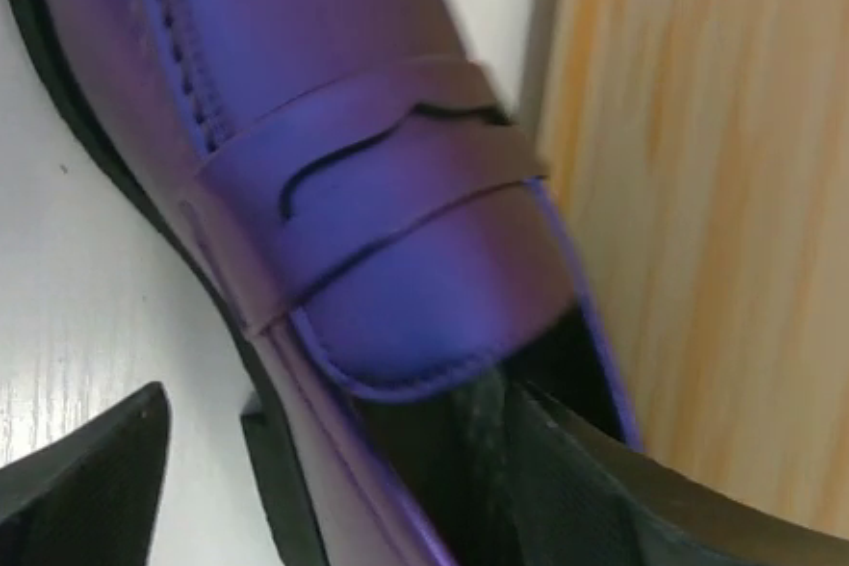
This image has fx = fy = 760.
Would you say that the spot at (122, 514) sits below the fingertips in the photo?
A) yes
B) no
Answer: A
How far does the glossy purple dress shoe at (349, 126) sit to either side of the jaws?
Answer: Right 0.4 centimetres.
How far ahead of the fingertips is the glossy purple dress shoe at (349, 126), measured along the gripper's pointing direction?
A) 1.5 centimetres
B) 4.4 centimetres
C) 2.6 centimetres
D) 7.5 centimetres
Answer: C
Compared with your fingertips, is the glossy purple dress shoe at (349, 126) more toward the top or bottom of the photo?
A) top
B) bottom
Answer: A
